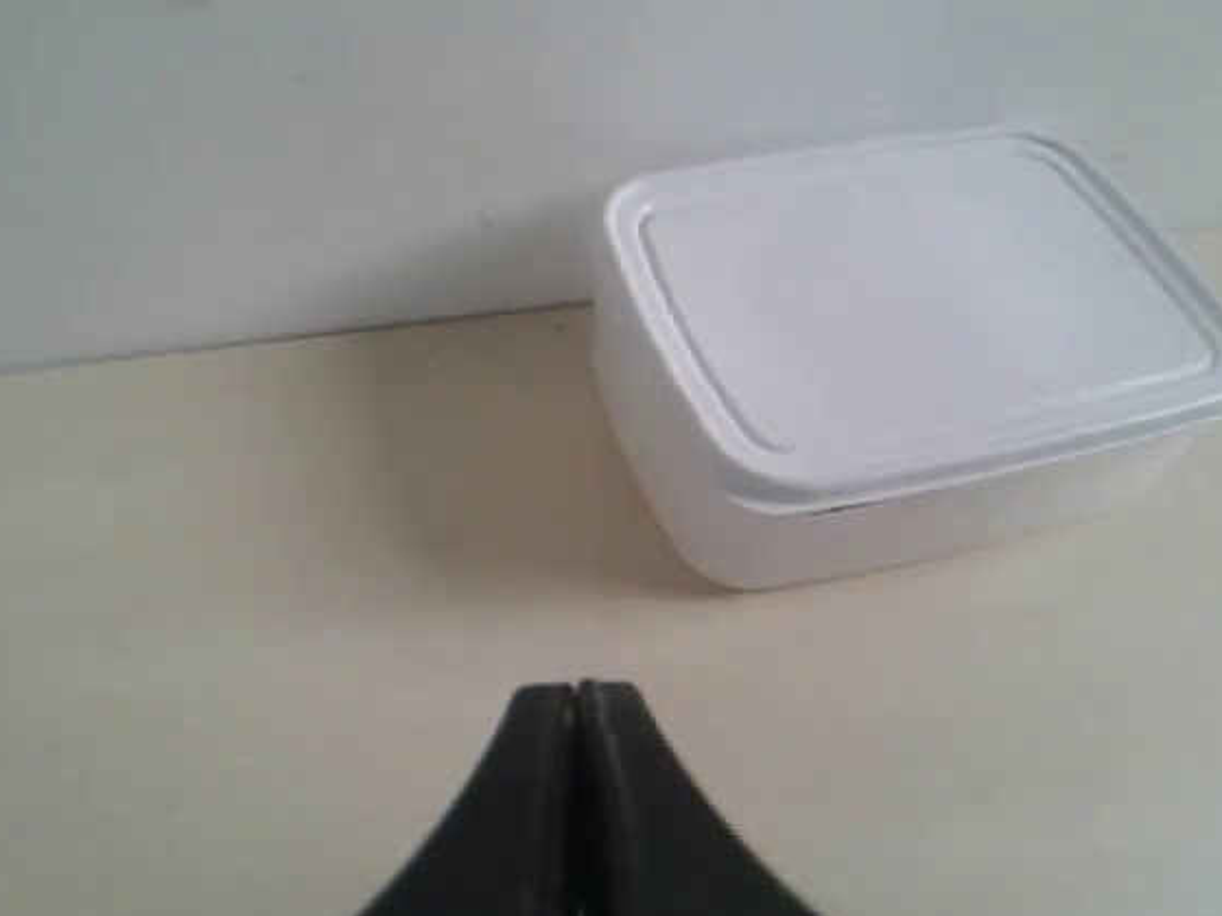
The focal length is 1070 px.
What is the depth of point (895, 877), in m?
0.288
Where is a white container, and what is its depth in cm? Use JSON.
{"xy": [890, 350], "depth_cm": 31.4}
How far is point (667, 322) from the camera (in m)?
0.311
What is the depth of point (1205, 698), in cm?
33.0
